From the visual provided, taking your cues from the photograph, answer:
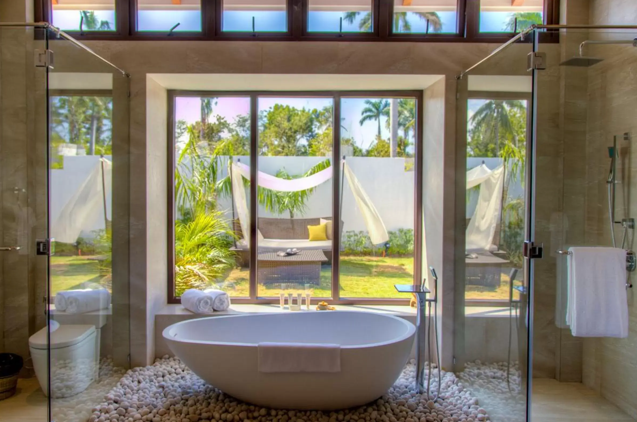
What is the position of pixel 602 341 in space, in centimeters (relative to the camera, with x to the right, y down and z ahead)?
(163, 75, 301)

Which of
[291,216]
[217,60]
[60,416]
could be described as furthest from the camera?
[291,216]

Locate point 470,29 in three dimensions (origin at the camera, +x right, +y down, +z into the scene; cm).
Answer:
(119, -143, 394)

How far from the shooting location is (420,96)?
4.47 meters

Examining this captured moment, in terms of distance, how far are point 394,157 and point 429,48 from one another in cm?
101

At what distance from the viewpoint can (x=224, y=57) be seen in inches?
151

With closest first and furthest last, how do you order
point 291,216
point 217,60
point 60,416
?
1. point 60,416
2. point 217,60
3. point 291,216

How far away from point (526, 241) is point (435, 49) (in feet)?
5.87

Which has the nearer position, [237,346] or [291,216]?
[237,346]

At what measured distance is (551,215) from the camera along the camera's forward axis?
2.86 meters

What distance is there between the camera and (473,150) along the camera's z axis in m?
3.59

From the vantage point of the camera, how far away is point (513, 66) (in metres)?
2.98

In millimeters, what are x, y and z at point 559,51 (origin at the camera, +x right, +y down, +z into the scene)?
(1326, -885, 2813)

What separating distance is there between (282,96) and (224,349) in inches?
91.9

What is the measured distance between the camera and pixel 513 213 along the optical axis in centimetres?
302

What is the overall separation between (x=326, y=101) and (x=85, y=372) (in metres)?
2.89

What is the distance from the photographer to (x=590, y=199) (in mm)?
2938

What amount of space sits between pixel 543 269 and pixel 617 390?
88cm

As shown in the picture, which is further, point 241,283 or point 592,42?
point 241,283

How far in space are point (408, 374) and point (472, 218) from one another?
1.35 m

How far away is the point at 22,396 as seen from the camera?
9.00ft

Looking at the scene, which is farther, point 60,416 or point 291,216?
point 291,216

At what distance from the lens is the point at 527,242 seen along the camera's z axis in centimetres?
283
